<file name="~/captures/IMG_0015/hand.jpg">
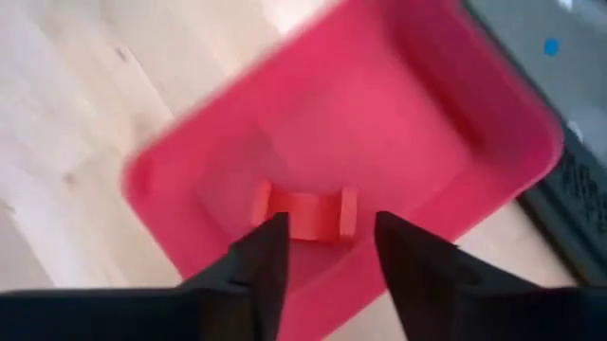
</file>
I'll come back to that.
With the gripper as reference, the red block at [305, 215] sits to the left.
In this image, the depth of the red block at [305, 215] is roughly 19 cm.
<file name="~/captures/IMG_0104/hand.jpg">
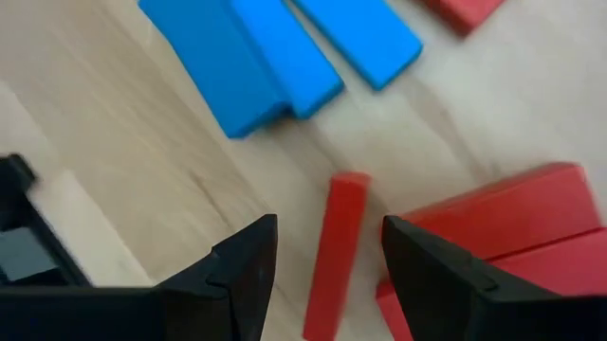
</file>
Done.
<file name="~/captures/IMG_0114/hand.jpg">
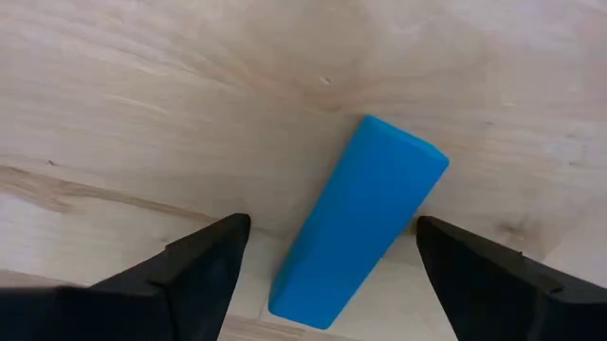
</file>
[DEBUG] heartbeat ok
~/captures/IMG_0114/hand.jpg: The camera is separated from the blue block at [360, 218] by 9 cm.
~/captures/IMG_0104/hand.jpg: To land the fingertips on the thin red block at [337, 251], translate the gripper 0 cm right, 2 cm down and 1 cm forward.
